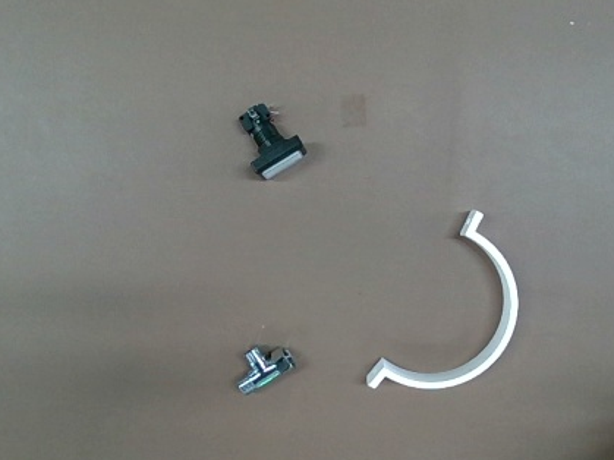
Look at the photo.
Measured from the camera, pixel x=459, y=271 is 544 mm away.
From the viewpoint of this photo, pixel x=478, y=418 is 549 mm away.
Measured in 3D, the distance from pixel x=478, y=418 to pixel x=90, y=325 is 398 mm.
Relative to the camera, pixel x=205, y=235 sits at a depth of 554 mm.
The camera sees pixel x=132, y=177 at a depth of 555 mm.
Pixel x=459, y=271 and pixel x=452, y=453 are 184 mm apart.
